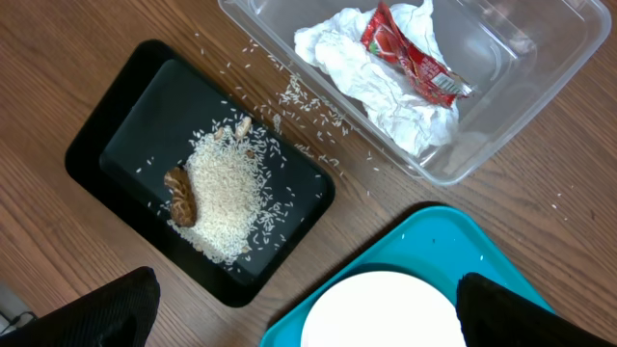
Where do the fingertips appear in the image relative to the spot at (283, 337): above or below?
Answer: above
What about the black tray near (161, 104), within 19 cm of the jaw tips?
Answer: no
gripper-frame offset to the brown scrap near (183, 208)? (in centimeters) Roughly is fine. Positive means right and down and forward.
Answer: [-15, 12, 24]
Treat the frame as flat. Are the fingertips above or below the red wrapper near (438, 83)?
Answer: below
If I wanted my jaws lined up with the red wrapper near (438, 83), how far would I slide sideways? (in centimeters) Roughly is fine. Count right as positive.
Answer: 12
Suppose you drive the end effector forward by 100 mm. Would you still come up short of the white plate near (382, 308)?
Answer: yes
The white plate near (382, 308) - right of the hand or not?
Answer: yes
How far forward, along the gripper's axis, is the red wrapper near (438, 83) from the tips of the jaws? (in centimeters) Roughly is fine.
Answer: 24
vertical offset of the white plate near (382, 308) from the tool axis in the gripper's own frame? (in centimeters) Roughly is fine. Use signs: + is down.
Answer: 23
